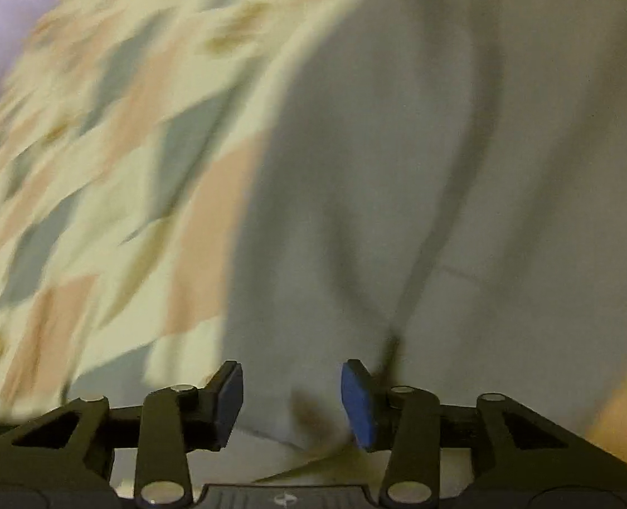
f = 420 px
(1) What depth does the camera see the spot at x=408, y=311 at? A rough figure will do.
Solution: Somewhere near 20 centimeters.
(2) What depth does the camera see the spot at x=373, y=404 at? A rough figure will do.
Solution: Somewhere near 10 centimeters.
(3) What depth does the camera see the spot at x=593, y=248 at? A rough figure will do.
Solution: Somewhere near 17 centimeters.
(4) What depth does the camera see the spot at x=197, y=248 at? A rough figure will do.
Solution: Somewhere near 31 centimeters.
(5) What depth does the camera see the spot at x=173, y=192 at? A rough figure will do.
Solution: Somewhere near 34 centimeters.
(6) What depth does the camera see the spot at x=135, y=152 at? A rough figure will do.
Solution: Somewhere near 40 centimeters.
